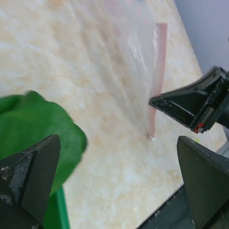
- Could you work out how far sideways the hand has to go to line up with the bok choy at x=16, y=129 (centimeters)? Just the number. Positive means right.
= -8.9
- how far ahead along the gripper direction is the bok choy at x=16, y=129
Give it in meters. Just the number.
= 0.026
